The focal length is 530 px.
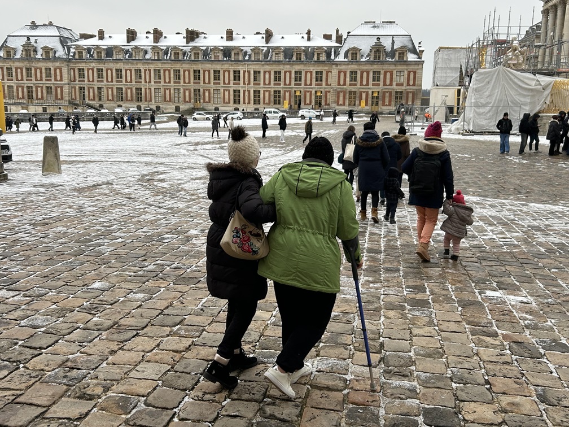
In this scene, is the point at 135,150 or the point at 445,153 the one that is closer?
the point at 445,153

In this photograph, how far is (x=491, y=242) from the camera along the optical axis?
7.61 m

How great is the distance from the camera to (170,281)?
569 cm

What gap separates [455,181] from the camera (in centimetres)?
1326

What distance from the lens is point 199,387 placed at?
11.6ft

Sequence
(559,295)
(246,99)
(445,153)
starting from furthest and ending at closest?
(246,99) → (445,153) → (559,295)

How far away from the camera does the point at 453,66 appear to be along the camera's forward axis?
179 ft

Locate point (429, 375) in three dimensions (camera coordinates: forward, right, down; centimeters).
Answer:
(372, 101, 113)

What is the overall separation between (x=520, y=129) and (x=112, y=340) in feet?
59.8

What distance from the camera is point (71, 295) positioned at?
17.1ft

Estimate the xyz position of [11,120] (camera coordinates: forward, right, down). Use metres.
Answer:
(39.69, -20.29, -6.93)

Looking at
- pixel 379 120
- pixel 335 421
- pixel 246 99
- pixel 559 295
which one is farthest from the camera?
pixel 246 99

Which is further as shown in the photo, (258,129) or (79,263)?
(258,129)

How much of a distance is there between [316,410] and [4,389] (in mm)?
2001

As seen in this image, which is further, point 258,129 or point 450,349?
point 258,129

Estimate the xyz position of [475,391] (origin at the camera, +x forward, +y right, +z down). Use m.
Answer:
(3.53, 1.26, 1.17)

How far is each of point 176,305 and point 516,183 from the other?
10555 mm

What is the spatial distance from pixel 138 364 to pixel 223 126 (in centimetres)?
3669

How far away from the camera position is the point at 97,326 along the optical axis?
14.7 feet

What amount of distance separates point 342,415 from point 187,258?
3769 mm

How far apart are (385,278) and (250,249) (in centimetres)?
306

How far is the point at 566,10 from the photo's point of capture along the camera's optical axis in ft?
121

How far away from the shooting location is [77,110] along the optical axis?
6166 centimetres
